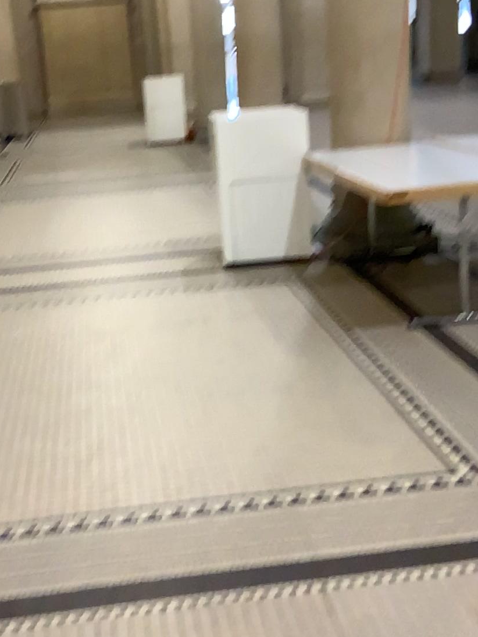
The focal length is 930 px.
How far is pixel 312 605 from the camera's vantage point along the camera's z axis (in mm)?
2617

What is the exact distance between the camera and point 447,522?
9.85ft

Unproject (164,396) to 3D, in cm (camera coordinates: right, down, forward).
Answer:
(-34, 35, 421)

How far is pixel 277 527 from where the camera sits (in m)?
3.04

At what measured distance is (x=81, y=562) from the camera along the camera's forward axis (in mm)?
2891

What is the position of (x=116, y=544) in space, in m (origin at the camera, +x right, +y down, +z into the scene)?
(-0.39, 0.72, 2.98)

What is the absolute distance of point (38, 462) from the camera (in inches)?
142

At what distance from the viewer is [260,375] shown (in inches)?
175

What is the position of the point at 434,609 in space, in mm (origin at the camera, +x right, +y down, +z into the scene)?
(525, 786, 2582)

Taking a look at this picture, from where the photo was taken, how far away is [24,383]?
446 centimetres

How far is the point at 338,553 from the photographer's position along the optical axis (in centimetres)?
286

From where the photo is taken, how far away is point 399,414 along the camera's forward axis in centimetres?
390
